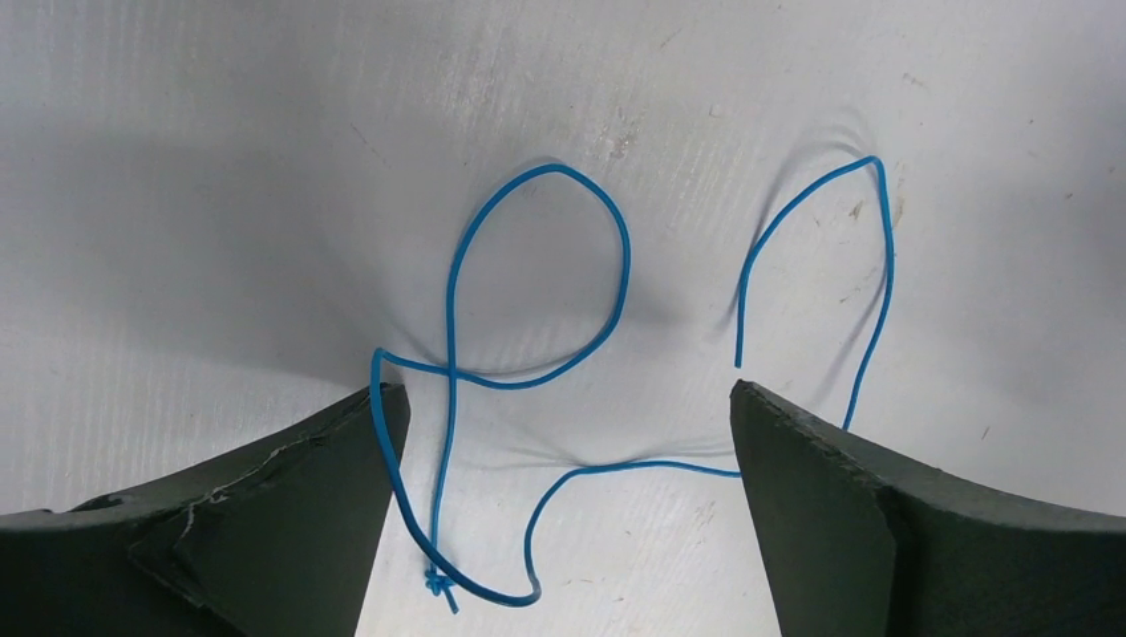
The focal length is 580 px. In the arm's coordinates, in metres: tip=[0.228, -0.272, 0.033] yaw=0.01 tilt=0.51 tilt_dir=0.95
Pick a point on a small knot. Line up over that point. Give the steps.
Small knot: pixel (440, 583)
Where the gripper would land: (548, 366)
Error right in the picture ≈ -0.038 m
Error up in the picture ≈ -0.078 m
Picture right, in the arm's axes = (cos(yaw), sin(yaw)) = (cos(0.01), sin(0.01)) = (1.000, 0.010)
Picture up, in the arm's axes = (-sin(yaw), cos(yaw)) = (-0.010, 1.000)
Move = error right * picture right + error up * picture up = -0.038 * (1.000, 0.010) + (-0.078) * (-0.010, 1.000) = (-0.037, -0.078) m
Target = tip + move = (0.228, -0.272) + (-0.037, -0.078) = (0.191, -0.350) m
Length of the move = sqrt((-0.037)^2 + (-0.078)^2) = 0.086 m
Lined up before moving (within 0.02 m)? 0.086 >= 0.02, so no
